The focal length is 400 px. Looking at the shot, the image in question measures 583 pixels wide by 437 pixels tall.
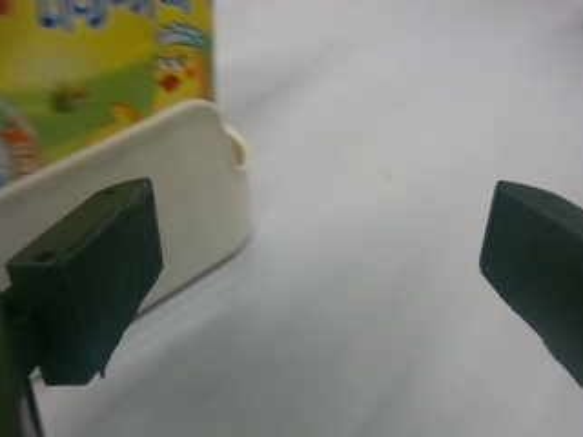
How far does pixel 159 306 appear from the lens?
18.1 centimetres

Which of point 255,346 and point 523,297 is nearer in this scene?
point 523,297

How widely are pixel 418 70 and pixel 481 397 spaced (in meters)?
0.259

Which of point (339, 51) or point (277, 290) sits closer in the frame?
point (277, 290)

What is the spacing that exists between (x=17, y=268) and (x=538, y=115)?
30.5 centimetres

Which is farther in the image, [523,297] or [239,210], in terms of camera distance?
[239,210]

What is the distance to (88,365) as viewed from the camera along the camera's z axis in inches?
2.78

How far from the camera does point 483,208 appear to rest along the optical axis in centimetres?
21.1

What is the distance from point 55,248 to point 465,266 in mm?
171

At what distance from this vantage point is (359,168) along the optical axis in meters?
0.240

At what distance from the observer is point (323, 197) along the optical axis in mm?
225

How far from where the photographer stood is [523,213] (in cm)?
8.2

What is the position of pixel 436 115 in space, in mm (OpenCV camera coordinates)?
(101, -72, 274)

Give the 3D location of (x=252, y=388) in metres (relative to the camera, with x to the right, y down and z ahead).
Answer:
(-0.015, 0.066, 0.153)

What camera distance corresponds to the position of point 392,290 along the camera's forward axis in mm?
180

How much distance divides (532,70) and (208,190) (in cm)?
29.4

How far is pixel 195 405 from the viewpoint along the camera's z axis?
0.491 feet

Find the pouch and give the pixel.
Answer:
(93, 62)
